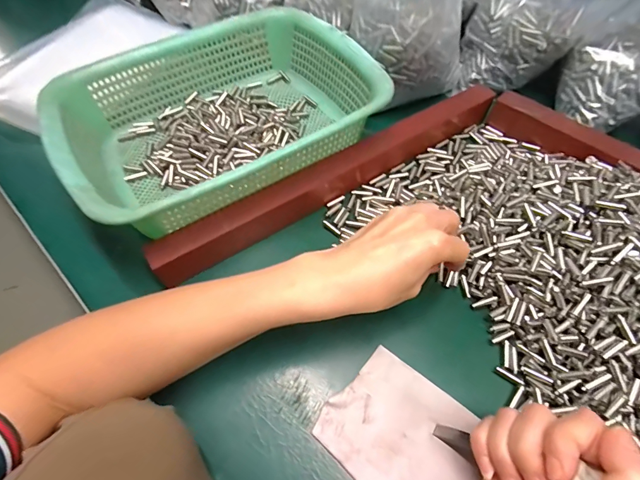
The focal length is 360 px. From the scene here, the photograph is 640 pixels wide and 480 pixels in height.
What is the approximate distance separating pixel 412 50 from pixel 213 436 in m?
0.386

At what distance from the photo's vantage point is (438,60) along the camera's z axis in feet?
1.231

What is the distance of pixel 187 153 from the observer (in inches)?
14.59

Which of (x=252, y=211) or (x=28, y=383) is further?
(x=252, y=211)

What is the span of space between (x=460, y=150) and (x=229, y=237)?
0.885ft

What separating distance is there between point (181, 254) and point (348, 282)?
0.143 m

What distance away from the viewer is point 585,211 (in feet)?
0.974

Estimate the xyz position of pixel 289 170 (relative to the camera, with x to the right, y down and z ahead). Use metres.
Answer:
(-0.029, -0.066, 0.336)

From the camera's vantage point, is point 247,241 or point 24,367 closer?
point 24,367

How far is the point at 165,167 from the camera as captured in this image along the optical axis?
367 mm

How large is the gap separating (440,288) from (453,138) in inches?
7.55

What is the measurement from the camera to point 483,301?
30.1 centimetres

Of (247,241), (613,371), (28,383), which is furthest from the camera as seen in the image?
(247,241)

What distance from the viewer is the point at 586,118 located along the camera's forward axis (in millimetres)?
386

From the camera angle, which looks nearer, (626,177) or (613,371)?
(613,371)

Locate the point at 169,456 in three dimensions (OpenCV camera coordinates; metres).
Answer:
(-0.078, 0.112, 0.183)

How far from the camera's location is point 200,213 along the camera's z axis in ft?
1.007

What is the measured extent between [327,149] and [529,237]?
7.60 inches

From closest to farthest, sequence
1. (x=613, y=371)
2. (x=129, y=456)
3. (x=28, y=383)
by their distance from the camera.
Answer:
(x=129, y=456), (x=28, y=383), (x=613, y=371)

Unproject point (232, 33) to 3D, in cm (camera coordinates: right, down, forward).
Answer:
(-10.1, -23.8, 41.0)

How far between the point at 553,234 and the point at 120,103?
1.453ft

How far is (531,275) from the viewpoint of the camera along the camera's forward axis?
0.285m

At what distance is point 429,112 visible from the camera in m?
0.386
